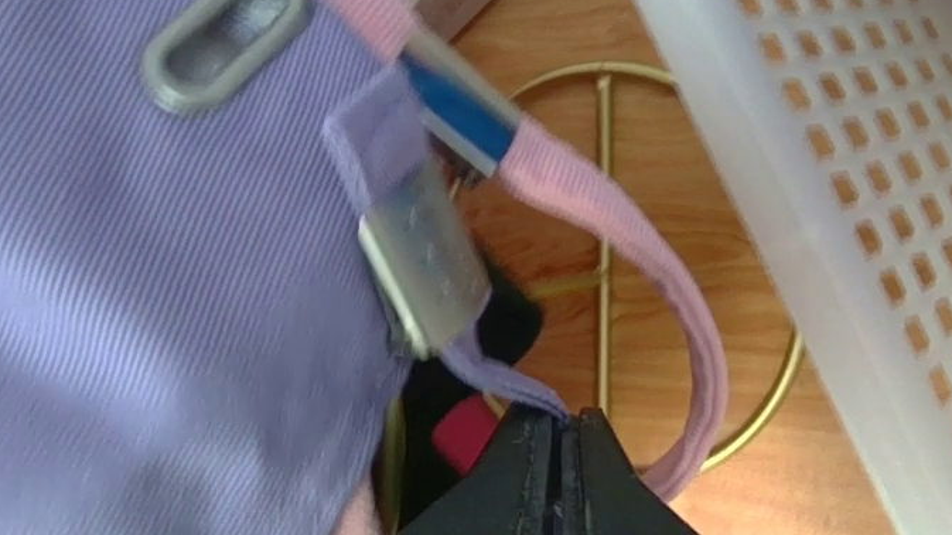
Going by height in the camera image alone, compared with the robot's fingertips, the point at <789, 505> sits lower.
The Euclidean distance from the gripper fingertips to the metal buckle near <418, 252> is 40 mm.
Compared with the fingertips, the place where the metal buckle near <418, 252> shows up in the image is higher.
